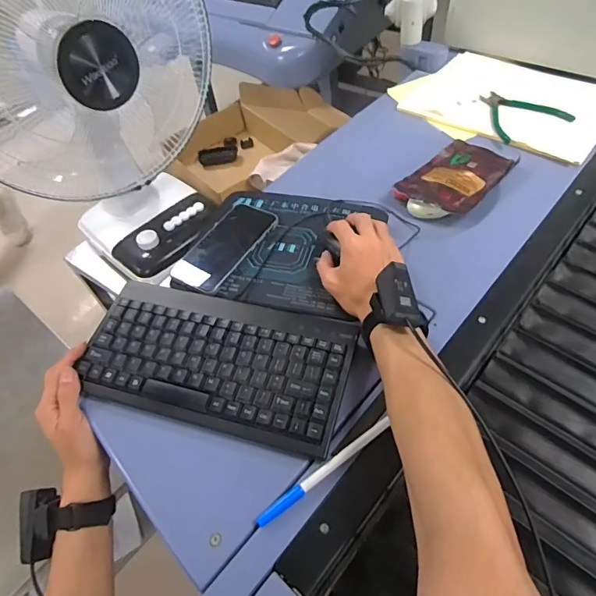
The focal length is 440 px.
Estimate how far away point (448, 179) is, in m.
0.641
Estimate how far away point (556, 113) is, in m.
0.710
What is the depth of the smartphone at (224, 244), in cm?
59.7
